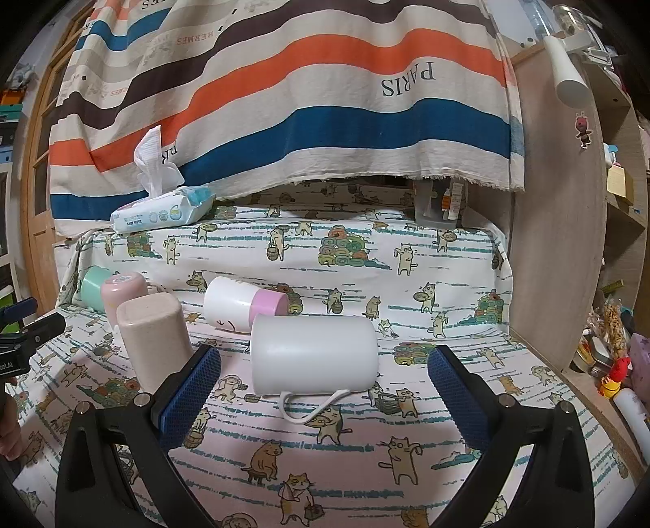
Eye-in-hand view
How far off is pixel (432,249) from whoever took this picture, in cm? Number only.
37.4
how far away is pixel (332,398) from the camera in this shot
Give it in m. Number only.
0.204
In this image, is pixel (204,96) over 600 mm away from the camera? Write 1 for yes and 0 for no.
0
